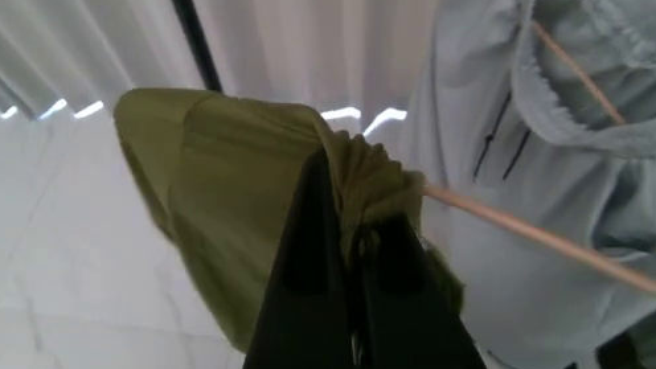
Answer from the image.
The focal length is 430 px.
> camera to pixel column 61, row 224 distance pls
136.9 cm
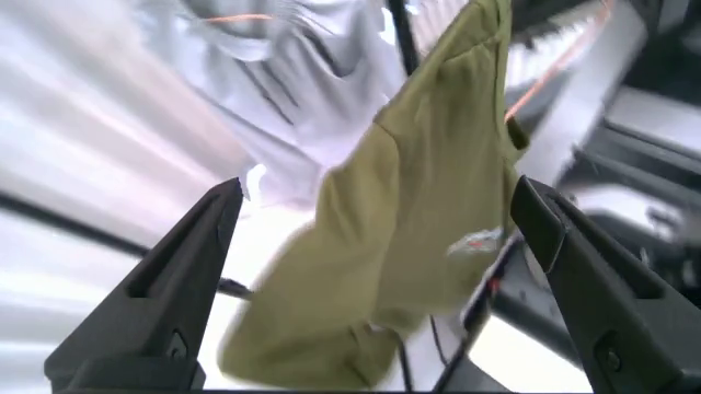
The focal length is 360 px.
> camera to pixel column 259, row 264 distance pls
142.7 cm
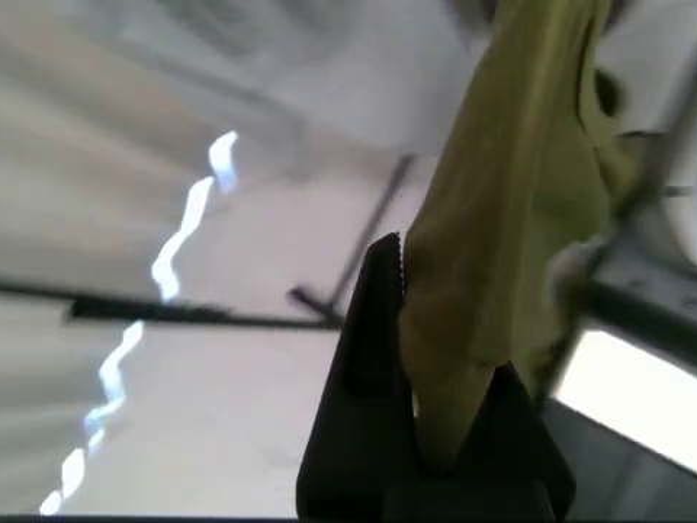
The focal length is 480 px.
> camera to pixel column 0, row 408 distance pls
127.7 cm
